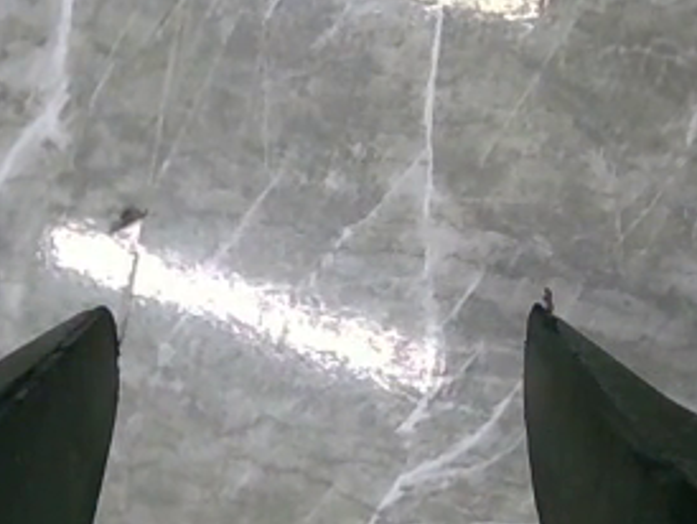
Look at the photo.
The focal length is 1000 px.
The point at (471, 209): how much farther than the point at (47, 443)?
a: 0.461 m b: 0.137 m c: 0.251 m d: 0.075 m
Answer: b
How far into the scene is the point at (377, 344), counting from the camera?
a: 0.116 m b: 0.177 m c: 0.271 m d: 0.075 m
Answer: c
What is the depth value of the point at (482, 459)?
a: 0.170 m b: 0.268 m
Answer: b
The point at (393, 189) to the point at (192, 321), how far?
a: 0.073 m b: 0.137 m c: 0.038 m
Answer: a
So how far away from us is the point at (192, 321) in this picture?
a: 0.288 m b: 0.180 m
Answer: a
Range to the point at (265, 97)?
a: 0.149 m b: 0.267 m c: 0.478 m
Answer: b
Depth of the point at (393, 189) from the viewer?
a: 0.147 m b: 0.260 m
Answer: b
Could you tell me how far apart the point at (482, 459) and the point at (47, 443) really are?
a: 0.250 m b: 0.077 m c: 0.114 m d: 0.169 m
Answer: d
